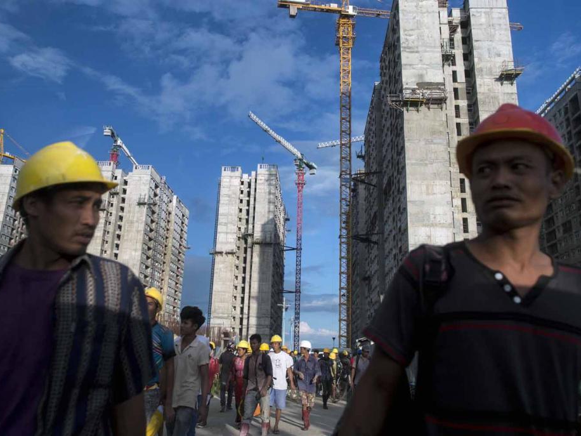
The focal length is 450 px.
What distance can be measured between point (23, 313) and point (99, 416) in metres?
0.47

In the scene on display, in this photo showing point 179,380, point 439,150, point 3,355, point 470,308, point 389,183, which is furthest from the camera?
point 389,183

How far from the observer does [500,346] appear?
1226mm

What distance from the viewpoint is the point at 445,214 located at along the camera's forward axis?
3641 centimetres

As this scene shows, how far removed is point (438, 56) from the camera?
4038 cm

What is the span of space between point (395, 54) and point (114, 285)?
47.0 meters

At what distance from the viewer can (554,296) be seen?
1312mm

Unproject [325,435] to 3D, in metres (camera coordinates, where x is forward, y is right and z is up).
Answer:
(9.92, 0.77, -4.83)

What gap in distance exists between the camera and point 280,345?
480 inches

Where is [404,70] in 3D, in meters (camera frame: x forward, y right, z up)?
(40.17, 10.32, 13.25)

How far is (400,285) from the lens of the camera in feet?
4.45

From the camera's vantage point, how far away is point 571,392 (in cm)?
124

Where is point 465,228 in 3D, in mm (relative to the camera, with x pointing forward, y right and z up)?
(38900, 15261, -943)

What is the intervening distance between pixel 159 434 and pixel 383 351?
6.78 metres

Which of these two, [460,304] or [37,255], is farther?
[37,255]

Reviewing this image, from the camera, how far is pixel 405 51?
4039cm

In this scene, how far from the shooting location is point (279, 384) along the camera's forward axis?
34.3 ft

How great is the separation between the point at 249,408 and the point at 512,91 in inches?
1683

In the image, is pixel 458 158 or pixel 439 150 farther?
pixel 439 150

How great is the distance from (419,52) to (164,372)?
41.1m

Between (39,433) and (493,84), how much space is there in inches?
1853

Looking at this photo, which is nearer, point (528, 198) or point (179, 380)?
point (528, 198)

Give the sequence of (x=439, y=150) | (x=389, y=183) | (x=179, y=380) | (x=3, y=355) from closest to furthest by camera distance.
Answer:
1. (x=3, y=355)
2. (x=179, y=380)
3. (x=439, y=150)
4. (x=389, y=183)
